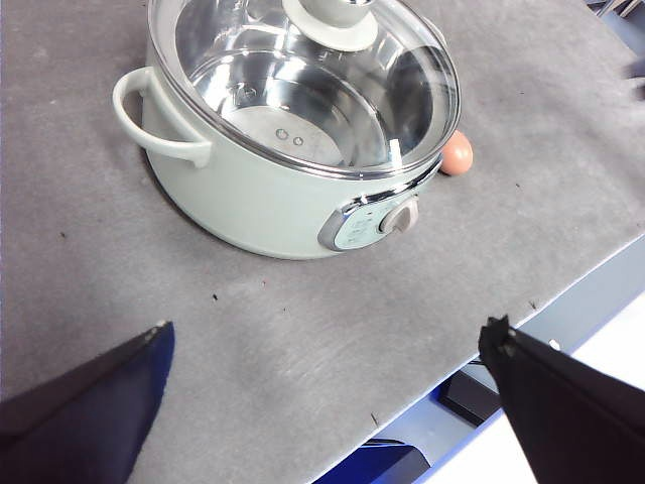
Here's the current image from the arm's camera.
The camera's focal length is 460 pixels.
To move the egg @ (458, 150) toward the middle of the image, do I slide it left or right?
Left
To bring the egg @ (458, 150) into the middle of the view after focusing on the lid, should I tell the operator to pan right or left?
Right
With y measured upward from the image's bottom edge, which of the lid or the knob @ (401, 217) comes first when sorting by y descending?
The lid
